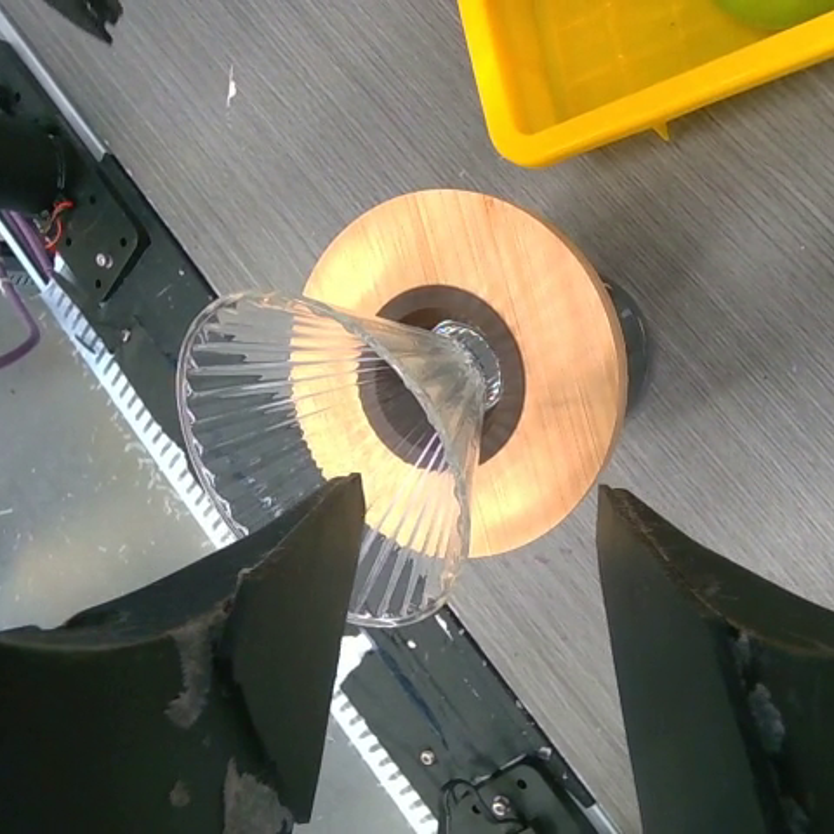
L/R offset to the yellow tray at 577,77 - right 4 cm
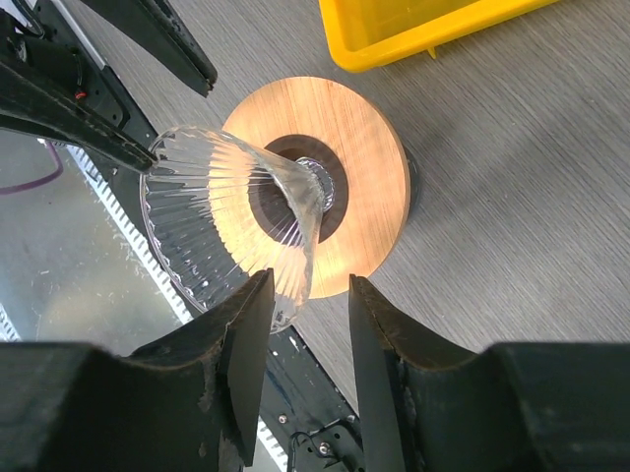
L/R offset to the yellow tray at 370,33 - right 5 cm
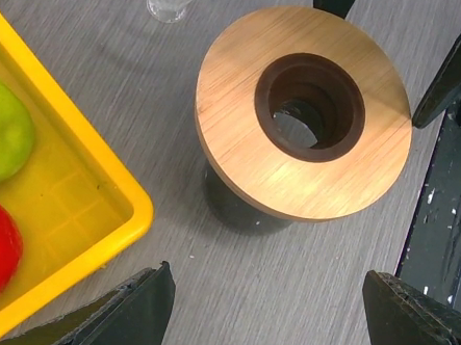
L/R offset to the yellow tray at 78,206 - left 14 cm
